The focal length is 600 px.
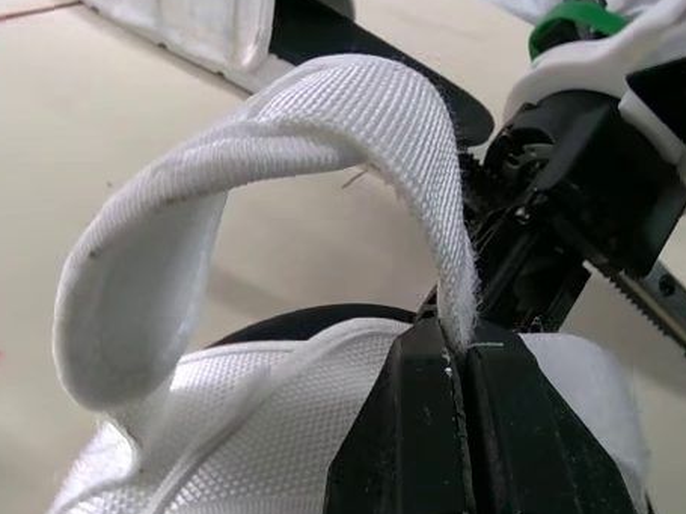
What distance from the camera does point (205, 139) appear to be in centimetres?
7.7

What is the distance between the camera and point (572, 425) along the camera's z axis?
0.065 m

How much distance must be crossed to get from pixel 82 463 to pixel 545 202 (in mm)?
115

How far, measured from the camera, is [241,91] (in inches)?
11.95

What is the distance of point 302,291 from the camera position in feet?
0.688

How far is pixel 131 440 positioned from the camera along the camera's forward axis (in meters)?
0.105

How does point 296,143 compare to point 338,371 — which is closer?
point 296,143

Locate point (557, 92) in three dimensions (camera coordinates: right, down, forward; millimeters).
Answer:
(60, -46, 163)

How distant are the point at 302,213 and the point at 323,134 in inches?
6.63

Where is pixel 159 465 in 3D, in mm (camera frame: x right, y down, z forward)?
(-32, 36, 103)

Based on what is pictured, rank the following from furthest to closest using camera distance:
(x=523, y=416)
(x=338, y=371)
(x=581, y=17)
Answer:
(x=581, y=17), (x=338, y=371), (x=523, y=416)

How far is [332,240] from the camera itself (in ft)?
0.773

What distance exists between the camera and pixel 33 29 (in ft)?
0.944

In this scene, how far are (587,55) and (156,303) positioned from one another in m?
0.125

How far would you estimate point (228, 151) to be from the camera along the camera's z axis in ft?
0.245

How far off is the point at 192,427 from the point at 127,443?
0.012 meters

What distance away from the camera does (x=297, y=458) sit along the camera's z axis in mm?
96

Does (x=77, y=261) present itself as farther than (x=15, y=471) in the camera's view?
No

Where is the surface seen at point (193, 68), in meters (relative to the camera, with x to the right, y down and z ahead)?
(-0.073, -0.093, 0.304)

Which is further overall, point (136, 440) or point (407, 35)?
point (407, 35)

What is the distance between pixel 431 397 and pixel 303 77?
46 mm

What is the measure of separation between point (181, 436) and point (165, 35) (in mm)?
247

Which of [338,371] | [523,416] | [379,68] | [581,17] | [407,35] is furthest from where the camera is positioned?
[407,35]
